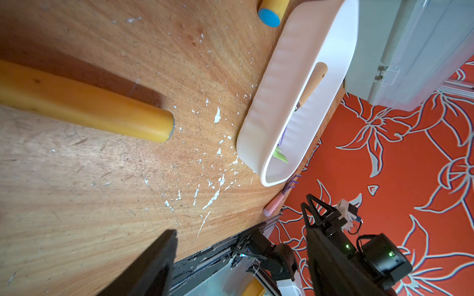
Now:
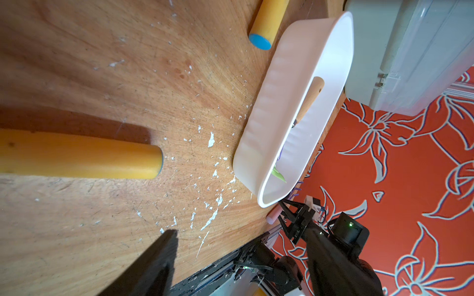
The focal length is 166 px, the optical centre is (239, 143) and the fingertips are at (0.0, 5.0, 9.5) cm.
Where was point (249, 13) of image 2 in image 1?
out of view
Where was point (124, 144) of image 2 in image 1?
[138, 102]
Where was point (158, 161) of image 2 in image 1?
[169, 124]
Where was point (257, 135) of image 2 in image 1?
[262, 113]
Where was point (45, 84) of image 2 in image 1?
[67, 30]
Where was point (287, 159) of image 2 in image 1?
[288, 145]
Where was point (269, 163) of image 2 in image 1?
[272, 142]
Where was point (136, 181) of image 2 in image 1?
[145, 147]
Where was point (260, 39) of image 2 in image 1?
[270, 13]
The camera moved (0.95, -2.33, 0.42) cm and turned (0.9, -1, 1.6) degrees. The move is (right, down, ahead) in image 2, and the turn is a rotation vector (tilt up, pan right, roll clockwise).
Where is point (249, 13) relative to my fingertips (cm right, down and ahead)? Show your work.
Same point in image 1: out of view, so can't triangulate
Depth ≈ 16.3 cm
Right of the camera ≈ 0.9 cm
Down from the camera ≈ -11.9 cm
From the fingertips = (right, down, depth) - fingertips = (0.9, -11.9, 16.3) - (0.0, 5.0, 9.5) = (0.9, -16.9, 6.8) cm
Between the fingers? no
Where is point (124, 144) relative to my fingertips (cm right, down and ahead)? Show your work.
Same point in image 1: (138, 102)
Lens distortion: small, but non-square pixels can throw off triangulation
Depth ≈ 11.2 cm
Right of the camera = (x - centre x) × depth / focal length = (124 - 239) × 11.2 / 166 = -7.8 cm
Down from the camera = (y - centre y) × depth / focal length = (144 - 143) × 11.2 / 166 = 0.1 cm
From the fingertips = (right, down, depth) - fingertips = (-7.8, 0.1, 11.2) - (0.0, 5.0, 9.5) = (-7.8, -4.9, 1.7) cm
Between the fingers? no
